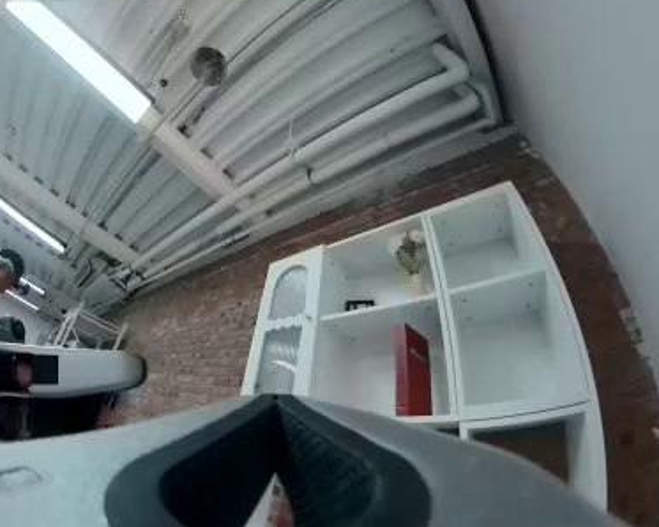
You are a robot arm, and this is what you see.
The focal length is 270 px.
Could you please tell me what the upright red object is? A red book
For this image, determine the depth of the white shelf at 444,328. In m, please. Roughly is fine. Approximately 0.67 m.
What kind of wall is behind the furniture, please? A brick wall
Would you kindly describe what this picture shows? A tilted, wide-angle view from behind a gripper shows a white cabinet holding a red book and a vase of flowers against a brick wall, beneath a white ceiling with pipes and bright lights.
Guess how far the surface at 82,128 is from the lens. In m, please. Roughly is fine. Approximately 1.50 m.
